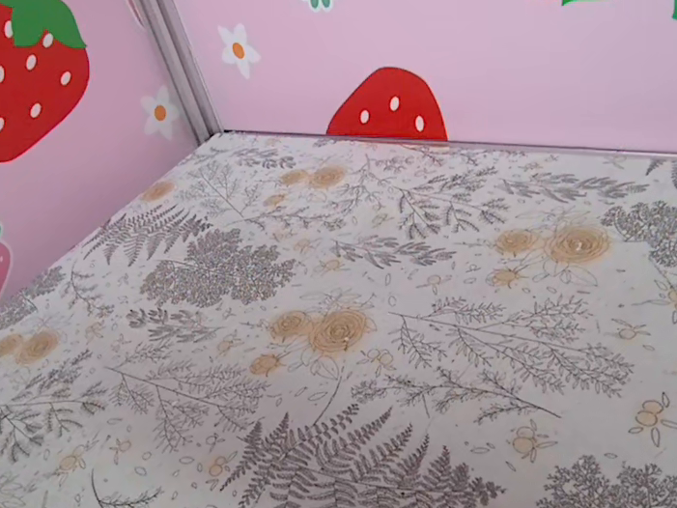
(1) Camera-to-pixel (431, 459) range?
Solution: Approx. 352 mm
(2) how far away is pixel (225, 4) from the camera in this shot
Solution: Approx. 739 mm
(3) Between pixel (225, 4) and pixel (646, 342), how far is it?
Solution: Approx. 566 mm
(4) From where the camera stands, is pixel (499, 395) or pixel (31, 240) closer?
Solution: Pixel (499, 395)
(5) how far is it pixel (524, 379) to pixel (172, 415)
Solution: Approx. 231 mm
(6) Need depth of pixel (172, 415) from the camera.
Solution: Approx. 436 mm
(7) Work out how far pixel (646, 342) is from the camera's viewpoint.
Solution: Approx. 377 mm
